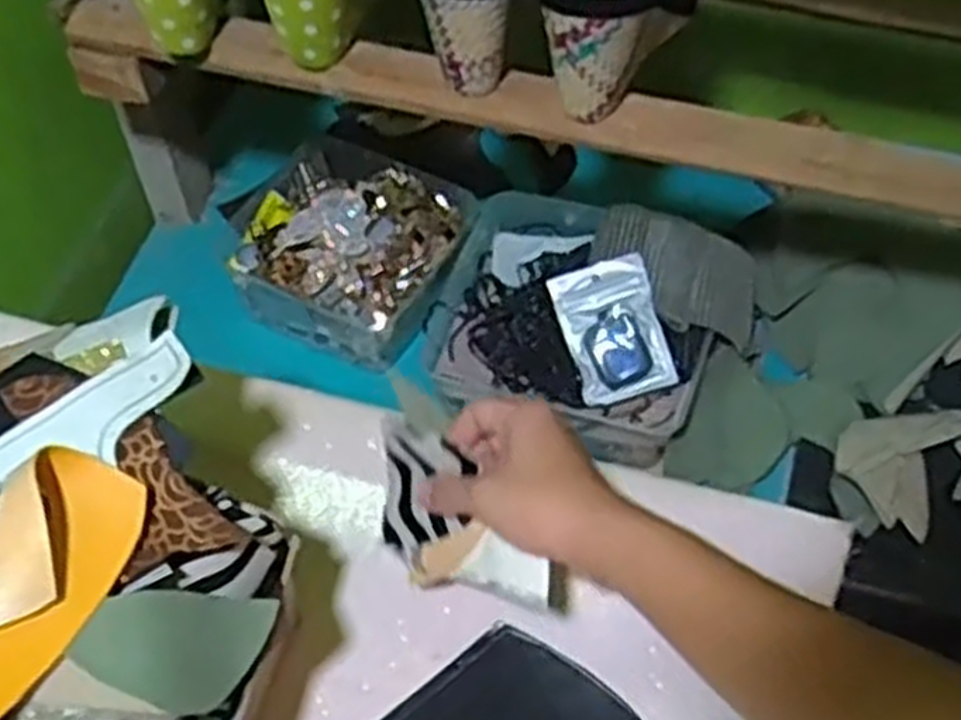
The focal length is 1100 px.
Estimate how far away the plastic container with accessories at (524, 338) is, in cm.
82.3
